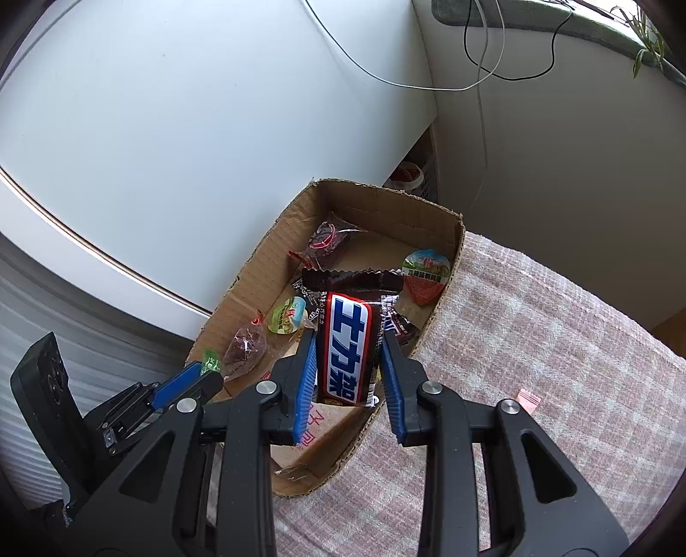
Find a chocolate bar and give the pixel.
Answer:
(346, 347)

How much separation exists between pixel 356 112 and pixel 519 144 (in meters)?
0.362

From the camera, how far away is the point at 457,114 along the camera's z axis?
0.482m

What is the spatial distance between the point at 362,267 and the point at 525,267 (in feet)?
0.538

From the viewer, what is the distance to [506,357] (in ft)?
0.604

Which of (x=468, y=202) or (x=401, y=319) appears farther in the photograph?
(x=468, y=202)

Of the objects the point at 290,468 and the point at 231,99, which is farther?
the point at 231,99

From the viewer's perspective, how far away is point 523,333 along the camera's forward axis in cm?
18.7

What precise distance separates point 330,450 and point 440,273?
178 mm

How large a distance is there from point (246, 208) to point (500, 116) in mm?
512

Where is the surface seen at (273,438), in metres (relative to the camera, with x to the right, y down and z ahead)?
(-0.021, 0.051, 0.066)

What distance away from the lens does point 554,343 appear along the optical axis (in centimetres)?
17.1

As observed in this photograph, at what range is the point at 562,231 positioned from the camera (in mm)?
500

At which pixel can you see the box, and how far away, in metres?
(447, 250), 0.229 metres

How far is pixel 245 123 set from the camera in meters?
0.237

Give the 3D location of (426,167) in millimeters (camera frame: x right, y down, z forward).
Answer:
(221, -279, 654)

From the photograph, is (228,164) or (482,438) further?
(228,164)

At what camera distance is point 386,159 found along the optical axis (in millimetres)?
464

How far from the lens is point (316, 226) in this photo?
29.7 centimetres
